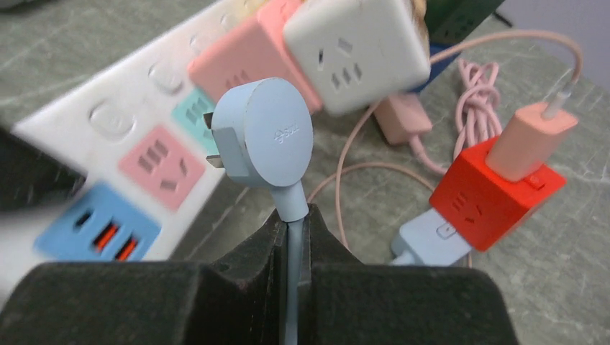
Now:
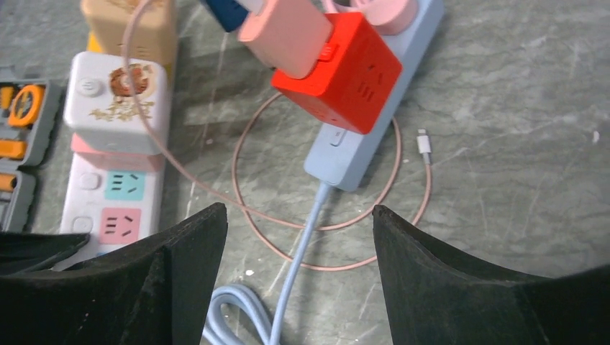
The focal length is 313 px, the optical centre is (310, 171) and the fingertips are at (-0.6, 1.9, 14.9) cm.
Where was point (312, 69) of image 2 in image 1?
[517, 181]
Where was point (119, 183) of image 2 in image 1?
[196, 113]
